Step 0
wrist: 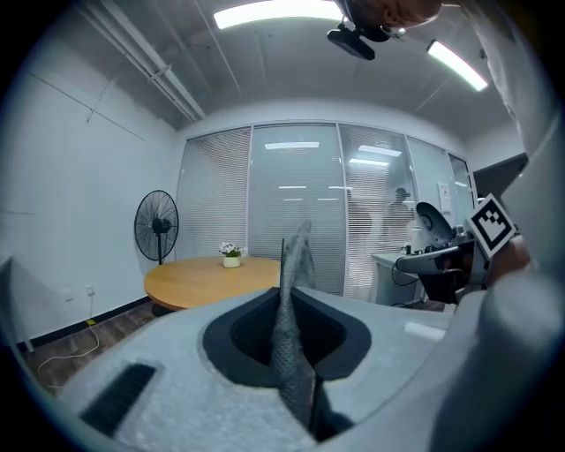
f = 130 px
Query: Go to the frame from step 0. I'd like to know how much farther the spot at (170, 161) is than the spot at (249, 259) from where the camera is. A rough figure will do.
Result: Approx. 0.3 m.
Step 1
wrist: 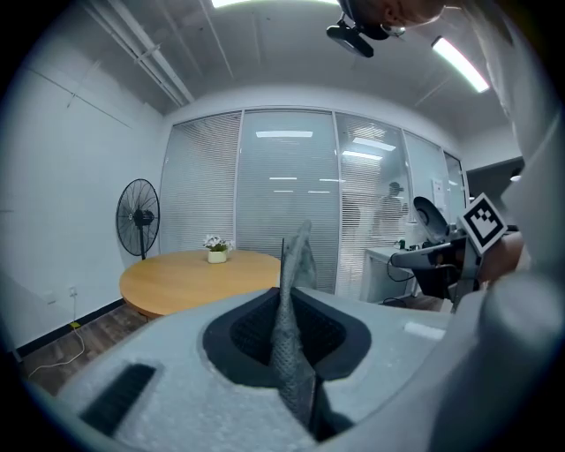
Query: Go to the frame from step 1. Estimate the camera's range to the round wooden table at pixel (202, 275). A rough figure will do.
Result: Approx. 0.6 m.
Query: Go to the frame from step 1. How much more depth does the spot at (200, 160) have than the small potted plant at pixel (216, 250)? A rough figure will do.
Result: Approx. 0.5 m.
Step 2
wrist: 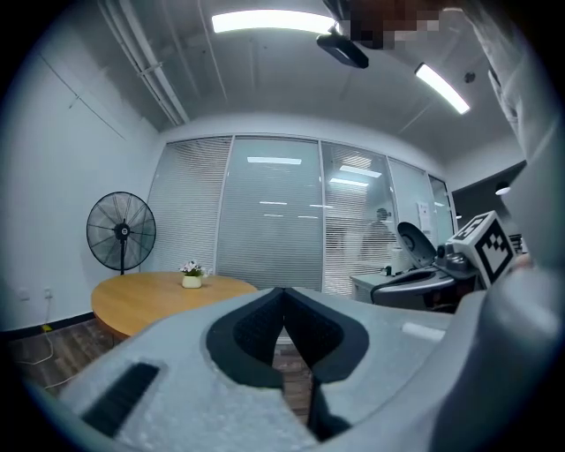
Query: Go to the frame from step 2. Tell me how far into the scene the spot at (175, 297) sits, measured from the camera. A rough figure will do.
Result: Approx. 0.5 m.
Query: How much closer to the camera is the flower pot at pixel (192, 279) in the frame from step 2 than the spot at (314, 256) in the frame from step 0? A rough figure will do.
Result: 0.7 m.
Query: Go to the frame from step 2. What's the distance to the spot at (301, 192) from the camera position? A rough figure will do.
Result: Approx. 1.4 m.
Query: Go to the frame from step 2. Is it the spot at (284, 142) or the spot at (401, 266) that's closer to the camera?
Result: The spot at (401, 266).
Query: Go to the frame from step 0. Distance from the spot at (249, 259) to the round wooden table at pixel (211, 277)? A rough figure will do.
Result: Approx. 0.5 m.
